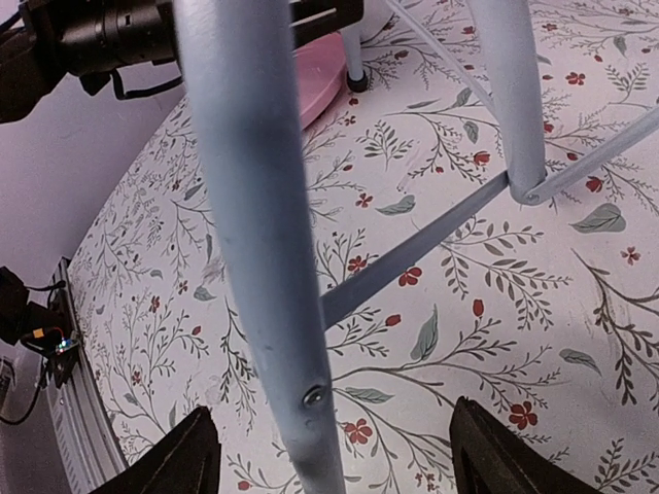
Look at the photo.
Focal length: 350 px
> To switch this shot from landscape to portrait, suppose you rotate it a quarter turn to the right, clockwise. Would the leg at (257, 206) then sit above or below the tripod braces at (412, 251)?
above
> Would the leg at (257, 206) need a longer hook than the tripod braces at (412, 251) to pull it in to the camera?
no
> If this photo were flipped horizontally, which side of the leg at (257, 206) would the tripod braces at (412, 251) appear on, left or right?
left
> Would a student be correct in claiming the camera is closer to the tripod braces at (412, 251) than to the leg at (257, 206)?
no
